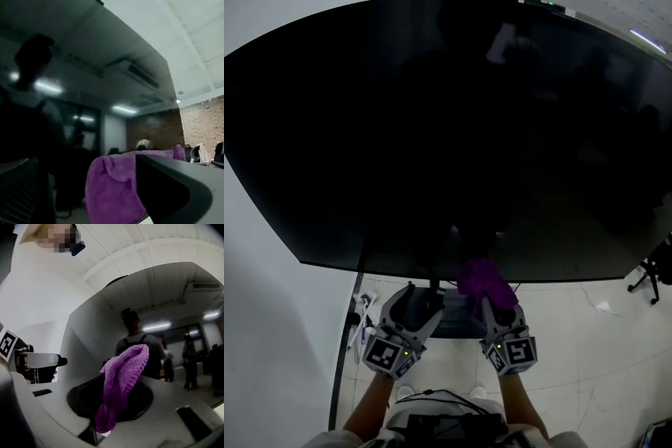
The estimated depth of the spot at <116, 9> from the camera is 1.60 metres.
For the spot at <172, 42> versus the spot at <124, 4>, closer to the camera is the spot at <124, 4>.
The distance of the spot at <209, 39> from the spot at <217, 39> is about 0.17 metres.
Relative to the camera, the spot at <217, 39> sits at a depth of 2.20 metres.
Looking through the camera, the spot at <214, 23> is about 1.85 metres away.
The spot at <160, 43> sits 2.35 metres from the camera.
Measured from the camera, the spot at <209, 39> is 2.22 metres away.
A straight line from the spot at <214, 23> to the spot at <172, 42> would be 0.80 metres long.
